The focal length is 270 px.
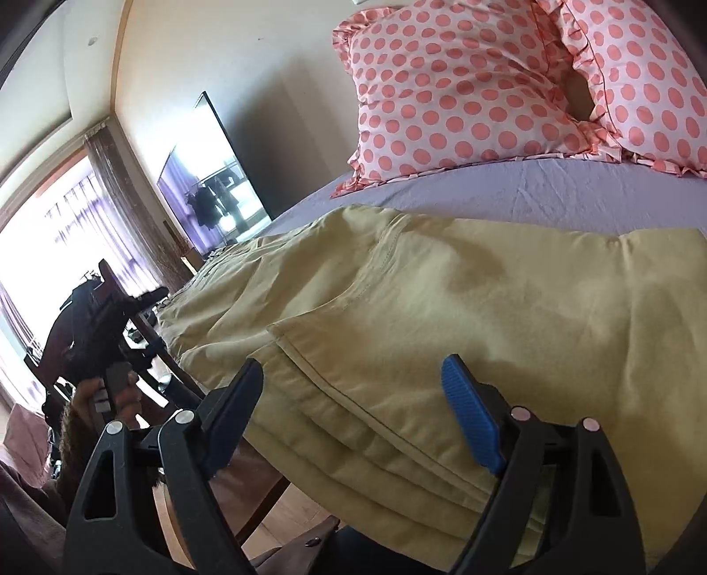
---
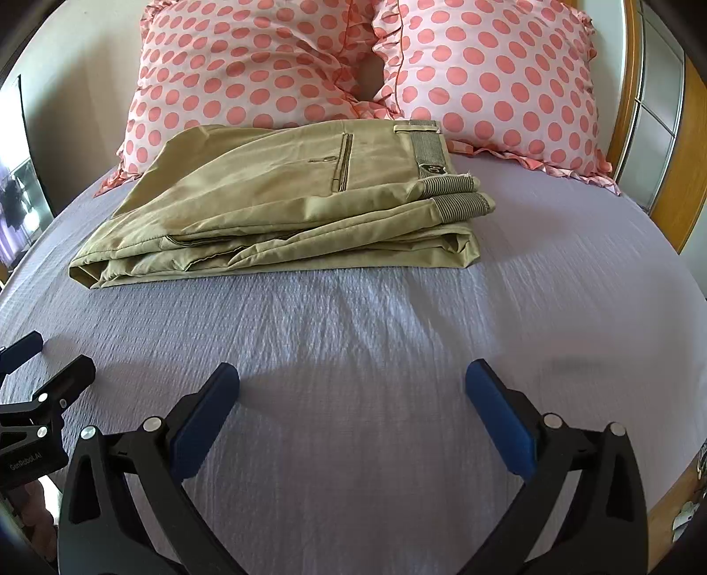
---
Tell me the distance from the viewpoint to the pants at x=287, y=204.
Depth: 0.143 m.
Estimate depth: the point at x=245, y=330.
Somewhere near 0.126 m.
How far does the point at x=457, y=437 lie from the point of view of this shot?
Approximately 0.090 m.
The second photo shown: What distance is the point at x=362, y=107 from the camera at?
The camera is 0.348 m from the point at x=362, y=107.
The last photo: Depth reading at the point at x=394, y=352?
0.118 m or so.
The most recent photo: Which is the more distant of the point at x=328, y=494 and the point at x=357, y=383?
My answer is the point at x=357, y=383.
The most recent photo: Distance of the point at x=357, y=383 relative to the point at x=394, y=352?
About 0.022 m apart.
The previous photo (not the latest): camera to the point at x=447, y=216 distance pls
That's 0.263 m.
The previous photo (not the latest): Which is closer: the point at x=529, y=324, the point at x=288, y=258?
The closer one is the point at x=529, y=324.
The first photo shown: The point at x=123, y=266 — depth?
Its depth is about 2.346 m.
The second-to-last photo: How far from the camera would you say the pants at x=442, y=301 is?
Estimated at 0.158 m.
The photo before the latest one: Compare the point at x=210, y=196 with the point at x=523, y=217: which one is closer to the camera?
The point at x=523, y=217, by the look of it.
